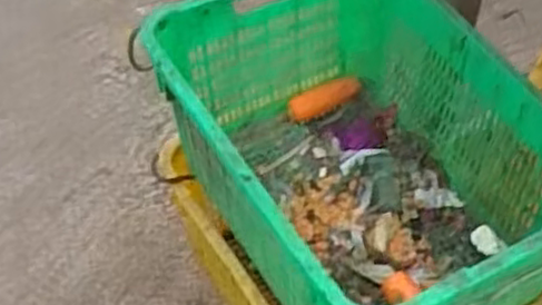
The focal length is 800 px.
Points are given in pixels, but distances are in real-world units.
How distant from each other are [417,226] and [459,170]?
0.125 m

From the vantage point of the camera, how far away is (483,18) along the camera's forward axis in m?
2.043

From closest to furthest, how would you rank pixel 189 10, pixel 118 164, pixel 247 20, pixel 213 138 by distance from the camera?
pixel 213 138
pixel 189 10
pixel 247 20
pixel 118 164

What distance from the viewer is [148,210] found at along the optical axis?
63.42 inches

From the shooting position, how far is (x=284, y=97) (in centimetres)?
141.7

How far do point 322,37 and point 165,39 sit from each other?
0.314 meters

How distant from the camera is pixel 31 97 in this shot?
5.907 feet

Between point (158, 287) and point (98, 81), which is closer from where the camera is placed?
point (158, 287)

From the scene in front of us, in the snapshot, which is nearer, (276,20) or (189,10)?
(189,10)

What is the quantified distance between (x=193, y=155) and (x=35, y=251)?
1.676 ft

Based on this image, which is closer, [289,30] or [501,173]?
[501,173]

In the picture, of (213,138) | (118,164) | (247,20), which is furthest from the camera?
(118,164)

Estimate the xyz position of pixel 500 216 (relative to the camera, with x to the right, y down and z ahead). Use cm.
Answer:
(35.5, 9.9, 121.1)

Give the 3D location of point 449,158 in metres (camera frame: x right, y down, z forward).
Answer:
(0.295, 0.010, 1.305)

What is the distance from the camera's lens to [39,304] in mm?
1481

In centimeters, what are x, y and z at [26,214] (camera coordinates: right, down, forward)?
(-47.1, 12.0, 159.0)

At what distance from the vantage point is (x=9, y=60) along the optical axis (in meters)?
1.862

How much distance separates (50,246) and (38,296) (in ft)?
0.348

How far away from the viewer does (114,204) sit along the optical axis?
1620mm

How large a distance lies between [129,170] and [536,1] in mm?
1118

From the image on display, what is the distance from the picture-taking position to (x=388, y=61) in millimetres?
1357

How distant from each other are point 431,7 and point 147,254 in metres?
0.720

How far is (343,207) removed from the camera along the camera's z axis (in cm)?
125.3
